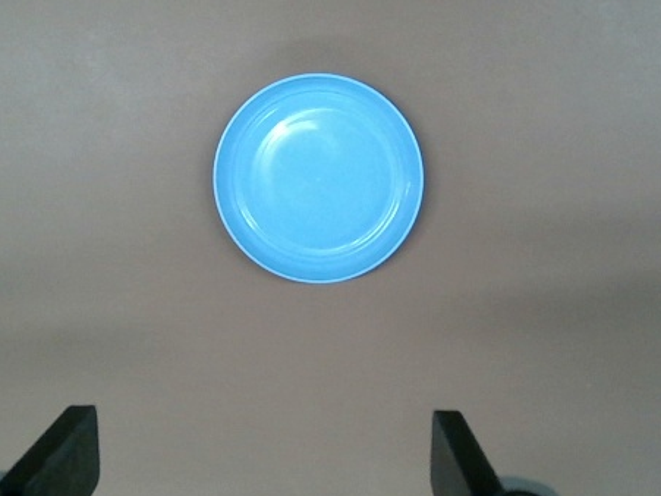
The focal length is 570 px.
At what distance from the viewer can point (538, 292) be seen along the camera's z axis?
0.571 metres

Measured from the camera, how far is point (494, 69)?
53.2 cm

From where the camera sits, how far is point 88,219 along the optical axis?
1.901 feet

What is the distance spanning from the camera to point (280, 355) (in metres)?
0.598

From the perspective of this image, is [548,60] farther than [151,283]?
No

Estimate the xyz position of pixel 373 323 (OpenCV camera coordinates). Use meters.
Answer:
(0.043, 0.076, 0.586)

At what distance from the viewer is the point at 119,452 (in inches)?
24.82

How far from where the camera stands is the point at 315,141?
0.547 m

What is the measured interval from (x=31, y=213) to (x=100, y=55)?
0.182 metres

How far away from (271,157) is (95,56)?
20.5 cm

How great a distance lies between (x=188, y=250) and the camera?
0.581 meters

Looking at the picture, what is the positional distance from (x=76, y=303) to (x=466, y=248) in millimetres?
411

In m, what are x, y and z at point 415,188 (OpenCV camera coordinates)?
(0.080, -0.057, 0.539)

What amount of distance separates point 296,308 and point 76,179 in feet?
0.865

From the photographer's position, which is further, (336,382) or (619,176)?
(336,382)

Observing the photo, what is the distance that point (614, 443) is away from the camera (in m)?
0.597

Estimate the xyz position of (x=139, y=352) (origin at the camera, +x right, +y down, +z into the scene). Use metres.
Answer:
(-0.204, 0.112, 0.606)

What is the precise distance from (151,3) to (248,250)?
0.851ft

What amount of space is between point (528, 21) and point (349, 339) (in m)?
0.353

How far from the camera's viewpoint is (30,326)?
23.87 inches

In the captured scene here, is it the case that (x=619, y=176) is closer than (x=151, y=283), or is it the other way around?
(x=619, y=176)
